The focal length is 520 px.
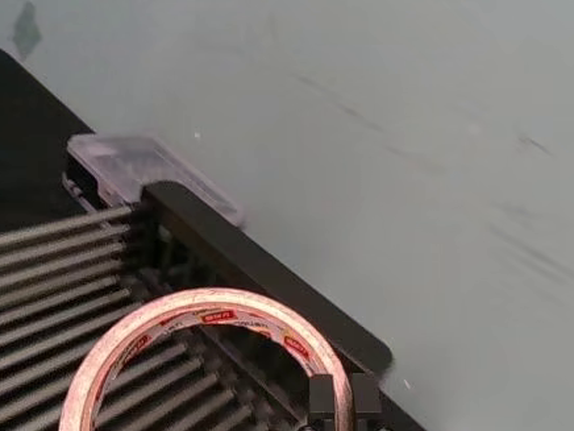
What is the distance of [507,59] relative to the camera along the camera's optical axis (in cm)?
31.3

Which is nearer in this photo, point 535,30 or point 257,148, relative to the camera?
point 535,30

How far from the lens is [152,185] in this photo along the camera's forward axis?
0.389 meters

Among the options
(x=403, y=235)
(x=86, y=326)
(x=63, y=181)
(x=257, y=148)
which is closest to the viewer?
(x=86, y=326)

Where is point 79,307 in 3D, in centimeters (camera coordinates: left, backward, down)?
(14.3, -36.8, 6.4)

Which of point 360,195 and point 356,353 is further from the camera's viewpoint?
point 360,195

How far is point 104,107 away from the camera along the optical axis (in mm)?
626

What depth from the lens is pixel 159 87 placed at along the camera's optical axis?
0.549m

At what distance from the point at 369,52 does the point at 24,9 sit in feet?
1.819

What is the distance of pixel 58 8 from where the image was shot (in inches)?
25.93

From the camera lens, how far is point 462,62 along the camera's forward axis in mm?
332

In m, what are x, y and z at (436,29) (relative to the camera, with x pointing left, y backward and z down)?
(-0.100, -0.341, -0.123)

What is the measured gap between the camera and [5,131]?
57.0cm

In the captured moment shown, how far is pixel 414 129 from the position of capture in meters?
0.362

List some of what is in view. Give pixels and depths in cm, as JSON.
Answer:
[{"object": "black box", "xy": [245, 258], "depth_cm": 34.6}, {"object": "white tape", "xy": [79, 411], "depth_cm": 17.2}]

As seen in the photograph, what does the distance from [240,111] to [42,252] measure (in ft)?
0.702

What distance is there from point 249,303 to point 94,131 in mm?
520

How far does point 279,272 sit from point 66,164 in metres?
0.315
